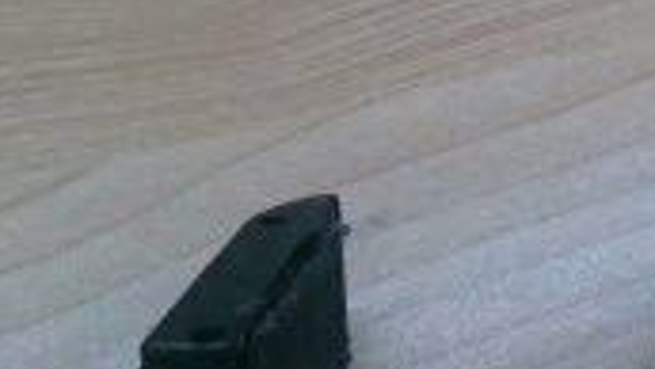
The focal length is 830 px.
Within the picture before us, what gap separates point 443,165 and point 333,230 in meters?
0.039

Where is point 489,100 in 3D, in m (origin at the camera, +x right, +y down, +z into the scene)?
(0.026, -0.013, 0.130)

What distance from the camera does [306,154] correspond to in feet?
0.415

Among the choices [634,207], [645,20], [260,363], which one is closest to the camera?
[260,363]

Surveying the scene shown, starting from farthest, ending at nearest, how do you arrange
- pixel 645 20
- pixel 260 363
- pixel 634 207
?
1. pixel 645 20
2. pixel 634 207
3. pixel 260 363

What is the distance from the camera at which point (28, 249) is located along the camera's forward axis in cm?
12.0

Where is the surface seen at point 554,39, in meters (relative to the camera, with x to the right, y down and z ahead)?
(0.038, -0.025, 0.137)

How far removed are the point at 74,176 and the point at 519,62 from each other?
0.070m

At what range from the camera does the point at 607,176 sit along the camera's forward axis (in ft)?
0.397

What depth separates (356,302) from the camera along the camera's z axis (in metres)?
0.113

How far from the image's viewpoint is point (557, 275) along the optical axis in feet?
0.369

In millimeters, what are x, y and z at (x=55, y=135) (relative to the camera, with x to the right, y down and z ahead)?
(-38, -7, 131)

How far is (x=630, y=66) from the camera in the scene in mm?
133

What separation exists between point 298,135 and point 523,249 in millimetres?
38

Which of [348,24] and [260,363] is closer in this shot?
[260,363]

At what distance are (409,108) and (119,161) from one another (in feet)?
0.141

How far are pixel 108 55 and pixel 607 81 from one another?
79 mm

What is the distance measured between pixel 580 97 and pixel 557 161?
1.4cm

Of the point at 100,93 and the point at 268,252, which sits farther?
the point at 100,93

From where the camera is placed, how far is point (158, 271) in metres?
0.117

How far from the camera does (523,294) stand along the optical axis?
0.111 m

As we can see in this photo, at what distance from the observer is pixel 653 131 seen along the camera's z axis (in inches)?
4.93

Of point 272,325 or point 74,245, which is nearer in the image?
point 272,325
